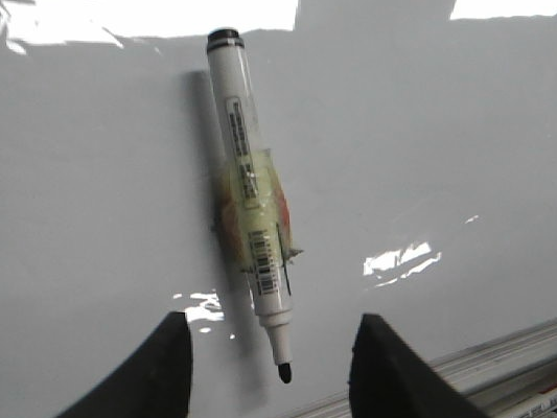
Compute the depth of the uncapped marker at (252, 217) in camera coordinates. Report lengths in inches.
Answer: 7.5 in
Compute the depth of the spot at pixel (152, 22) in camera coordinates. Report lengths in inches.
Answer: 8.2 in
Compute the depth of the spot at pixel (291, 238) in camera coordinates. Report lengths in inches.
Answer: 8.6 in
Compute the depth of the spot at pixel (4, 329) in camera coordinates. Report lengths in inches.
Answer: 6.9 in
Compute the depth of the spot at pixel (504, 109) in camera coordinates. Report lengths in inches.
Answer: 11.7 in
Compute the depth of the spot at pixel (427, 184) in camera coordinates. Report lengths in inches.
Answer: 10.4 in
